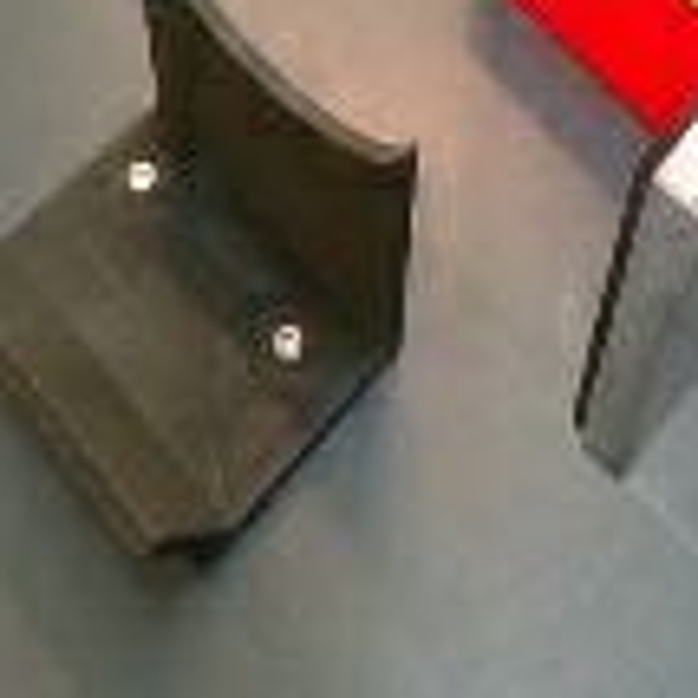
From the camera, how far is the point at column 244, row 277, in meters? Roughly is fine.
Approximately 0.35 m.
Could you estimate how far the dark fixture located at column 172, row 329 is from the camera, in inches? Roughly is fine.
Its depth is about 13 in.
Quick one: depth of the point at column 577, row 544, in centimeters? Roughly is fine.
I'd estimate 32 cm.
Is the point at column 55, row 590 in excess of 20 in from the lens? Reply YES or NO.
NO
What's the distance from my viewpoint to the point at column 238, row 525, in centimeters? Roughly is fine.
The depth is 31 cm.
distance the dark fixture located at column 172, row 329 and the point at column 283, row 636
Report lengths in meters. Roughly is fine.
It's about 0.09 m.
